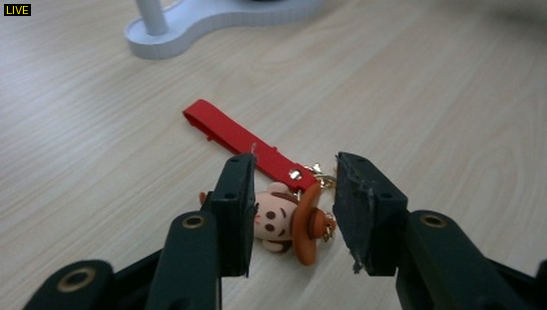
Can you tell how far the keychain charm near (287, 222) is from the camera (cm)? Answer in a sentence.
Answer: Relative to the camera, the keychain charm near (287, 222) sits at a depth of 14.3 cm.
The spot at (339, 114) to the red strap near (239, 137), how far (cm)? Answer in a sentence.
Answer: The distance separating the spot at (339, 114) and the red strap near (239, 137) is roughly 8.2 cm.
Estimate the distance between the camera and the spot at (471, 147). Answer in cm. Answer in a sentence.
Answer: The z-distance from the camera to the spot at (471, 147) is 19.9 cm.
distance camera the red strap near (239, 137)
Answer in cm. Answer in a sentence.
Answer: From where the picture was taken, the red strap near (239, 137) is about 18.6 cm away.
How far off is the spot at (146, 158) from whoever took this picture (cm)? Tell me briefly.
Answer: The depth of the spot at (146, 158) is 18.7 cm.
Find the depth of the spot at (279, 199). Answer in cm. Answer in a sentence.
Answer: The range from the camera to the spot at (279, 199) is 15.0 cm.
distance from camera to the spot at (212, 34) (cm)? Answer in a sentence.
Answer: Relative to the camera, the spot at (212, 34) sits at a depth of 27.9 cm.
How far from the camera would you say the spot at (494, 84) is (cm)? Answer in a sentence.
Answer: The z-distance from the camera to the spot at (494, 84) is 24.3 cm.
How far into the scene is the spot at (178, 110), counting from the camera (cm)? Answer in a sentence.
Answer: The camera sees the spot at (178, 110) at a depth of 21.5 cm.
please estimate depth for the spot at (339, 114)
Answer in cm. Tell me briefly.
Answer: The depth of the spot at (339, 114) is 21.6 cm.
